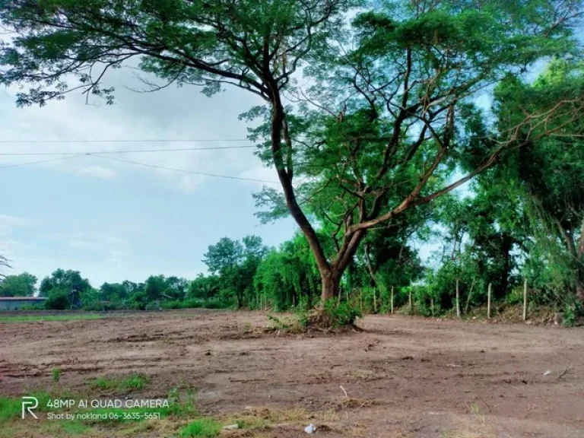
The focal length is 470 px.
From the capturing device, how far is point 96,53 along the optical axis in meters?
9.98

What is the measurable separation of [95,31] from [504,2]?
9230 mm

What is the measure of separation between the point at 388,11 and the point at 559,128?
4885mm

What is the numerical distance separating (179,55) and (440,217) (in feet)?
44.1

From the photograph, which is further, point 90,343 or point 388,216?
point 388,216

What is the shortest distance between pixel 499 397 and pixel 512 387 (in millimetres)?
707

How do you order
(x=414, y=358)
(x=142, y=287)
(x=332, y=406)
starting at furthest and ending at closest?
1. (x=142, y=287)
2. (x=414, y=358)
3. (x=332, y=406)

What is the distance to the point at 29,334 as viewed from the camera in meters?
13.3

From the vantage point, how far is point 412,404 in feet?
15.2

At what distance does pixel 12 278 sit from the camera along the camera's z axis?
571cm

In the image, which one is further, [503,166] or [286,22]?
[503,166]

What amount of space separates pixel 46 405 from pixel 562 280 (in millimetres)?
14365

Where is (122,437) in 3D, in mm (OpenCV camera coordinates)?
(-1241, 1597, 3439)

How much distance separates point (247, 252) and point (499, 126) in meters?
38.3

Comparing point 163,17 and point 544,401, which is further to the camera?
point 163,17

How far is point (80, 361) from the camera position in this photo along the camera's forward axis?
7.35 metres

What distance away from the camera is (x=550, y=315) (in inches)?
588

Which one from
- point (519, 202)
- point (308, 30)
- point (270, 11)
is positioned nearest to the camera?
point (270, 11)

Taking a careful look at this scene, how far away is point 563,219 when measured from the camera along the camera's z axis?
14867 millimetres

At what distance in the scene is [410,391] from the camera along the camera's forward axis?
207 inches

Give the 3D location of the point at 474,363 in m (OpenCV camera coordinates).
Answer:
(2.88, 2.27, 7.42)

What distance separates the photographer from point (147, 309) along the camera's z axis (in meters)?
44.3

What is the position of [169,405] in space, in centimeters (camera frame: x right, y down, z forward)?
(-111, 170, 429)
